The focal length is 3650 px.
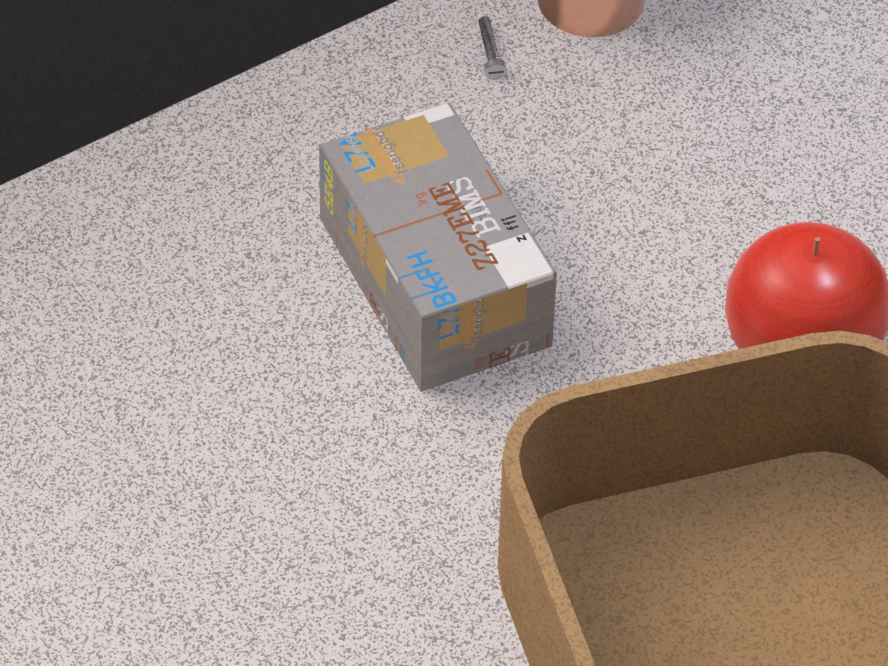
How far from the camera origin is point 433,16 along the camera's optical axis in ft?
6.056

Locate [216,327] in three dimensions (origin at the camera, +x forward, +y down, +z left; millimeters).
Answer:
(1713, -3, 107)

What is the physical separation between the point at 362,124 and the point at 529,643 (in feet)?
1.081

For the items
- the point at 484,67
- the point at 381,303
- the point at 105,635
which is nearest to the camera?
the point at 105,635

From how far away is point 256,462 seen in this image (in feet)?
5.451

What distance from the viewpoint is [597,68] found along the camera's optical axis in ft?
5.986

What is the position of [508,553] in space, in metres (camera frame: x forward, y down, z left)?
(1.585, 0.096, -0.028)

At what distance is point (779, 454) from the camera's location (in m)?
1.662

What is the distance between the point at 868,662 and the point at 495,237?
26.2 centimetres

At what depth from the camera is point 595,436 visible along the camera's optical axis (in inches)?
63.42

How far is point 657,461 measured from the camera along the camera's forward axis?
1639mm

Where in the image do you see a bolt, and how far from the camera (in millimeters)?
[492,62], 1810 millimeters

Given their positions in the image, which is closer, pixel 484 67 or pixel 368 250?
pixel 368 250

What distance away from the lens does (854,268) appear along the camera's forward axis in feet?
5.424

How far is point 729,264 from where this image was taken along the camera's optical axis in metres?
1.742

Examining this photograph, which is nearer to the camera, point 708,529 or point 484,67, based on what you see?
point 708,529

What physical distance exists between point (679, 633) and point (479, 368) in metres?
0.172

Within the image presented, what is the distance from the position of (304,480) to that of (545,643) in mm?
164
